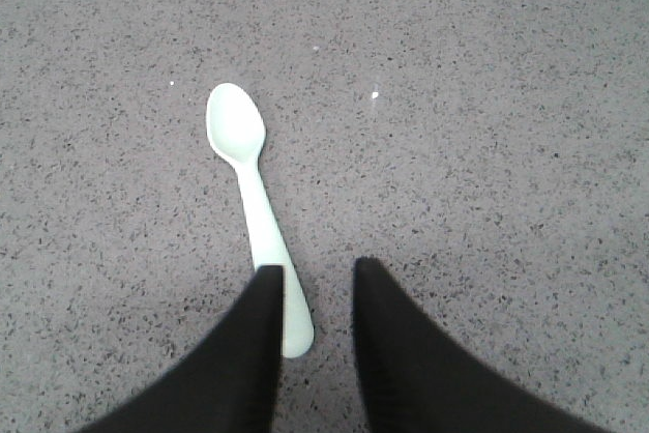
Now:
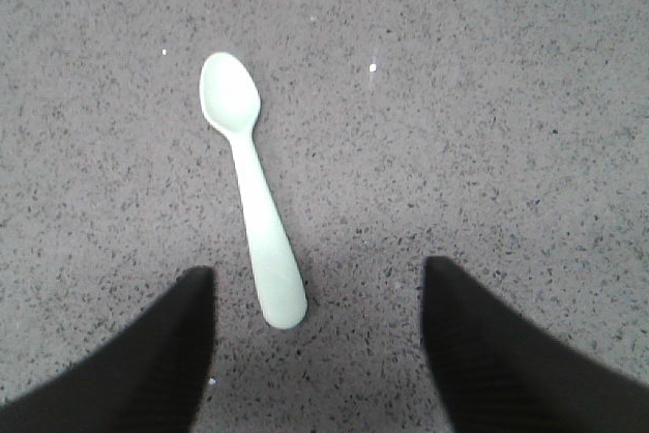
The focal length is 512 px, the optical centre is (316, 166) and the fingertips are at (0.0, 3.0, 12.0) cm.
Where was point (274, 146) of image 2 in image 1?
[280, 174]
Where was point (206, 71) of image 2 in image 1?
[212, 103]
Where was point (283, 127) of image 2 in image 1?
[287, 155]
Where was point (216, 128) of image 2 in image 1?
[223, 158]
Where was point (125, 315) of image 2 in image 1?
[134, 345]
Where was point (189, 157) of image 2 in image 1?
[196, 187]
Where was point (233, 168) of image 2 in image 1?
[239, 196]
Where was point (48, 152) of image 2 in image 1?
[58, 184]
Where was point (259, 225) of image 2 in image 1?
[265, 253]
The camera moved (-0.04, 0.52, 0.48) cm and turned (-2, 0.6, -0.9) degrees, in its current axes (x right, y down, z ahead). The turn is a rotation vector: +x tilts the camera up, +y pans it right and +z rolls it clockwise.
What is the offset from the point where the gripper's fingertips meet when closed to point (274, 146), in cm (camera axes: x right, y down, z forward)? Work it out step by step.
In image 1: (280, 174)
Lens distortion: small, but the shift is too small to rely on once the turn is undone
Depth ≈ 29.8 cm
Right of the camera = (x - centre x) · depth / focal length = (274 - 316) · 29.8 / 512 = -2.4 cm
Down from the camera = (y - centre y) · depth / focal length = (146 - 166) · 29.8 / 512 = -1.2 cm
Offset = (right, down, depth) - fingertips = (-2.4, -1.2, 29.8) - (0.0, 3.0, 12.0) = (-2.4, -4.2, 17.8) cm
Is that point where the fingertips would close? no
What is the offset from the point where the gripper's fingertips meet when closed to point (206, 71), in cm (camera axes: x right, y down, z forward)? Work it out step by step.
In image 1: (212, 103)
Lens distortion: small, but the shift is too small to rely on once the turn is undone
Depth ≈ 30.4 cm
Right of the camera = (x - centre x) · depth / focal length = (206 - 316) · 30.4 / 512 = -6.5 cm
Down from the camera = (y - centre y) · depth / focal length = (71 - 166) · 30.4 / 512 = -5.6 cm
Offset = (right, down, depth) - fingertips = (-6.5, -5.6, 30.4) - (0.0, 3.0, 12.0) = (-6.5, -8.6, 18.4) cm
Is that point where the fingertips would close? no
